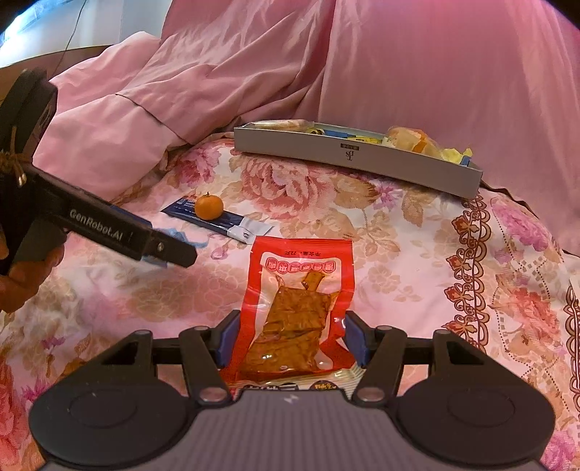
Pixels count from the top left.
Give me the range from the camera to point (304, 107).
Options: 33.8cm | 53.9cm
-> 53.9cm
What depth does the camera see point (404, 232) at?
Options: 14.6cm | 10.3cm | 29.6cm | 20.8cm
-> 29.6cm
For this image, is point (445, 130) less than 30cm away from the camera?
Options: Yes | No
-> No
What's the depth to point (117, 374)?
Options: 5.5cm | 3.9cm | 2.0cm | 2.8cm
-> 5.5cm
